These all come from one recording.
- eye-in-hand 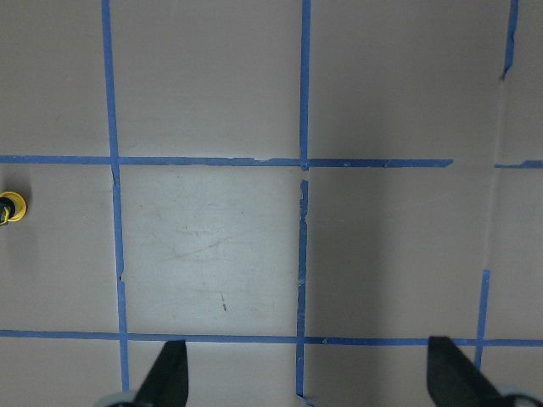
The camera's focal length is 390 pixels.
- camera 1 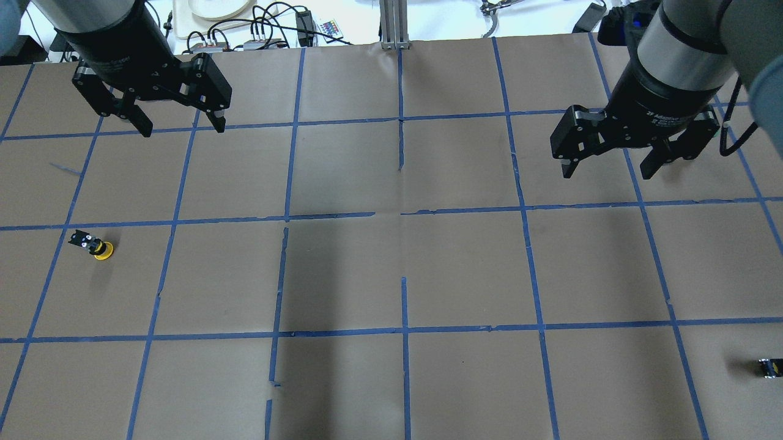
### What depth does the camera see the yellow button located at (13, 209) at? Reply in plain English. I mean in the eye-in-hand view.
That's 49 cm.

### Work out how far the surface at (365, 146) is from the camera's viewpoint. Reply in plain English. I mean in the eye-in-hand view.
That's 49 cm.

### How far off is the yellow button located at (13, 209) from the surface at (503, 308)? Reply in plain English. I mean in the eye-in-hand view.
About 65 cm apart.

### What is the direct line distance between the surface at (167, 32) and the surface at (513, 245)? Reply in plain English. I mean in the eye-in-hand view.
roughly 51 cm

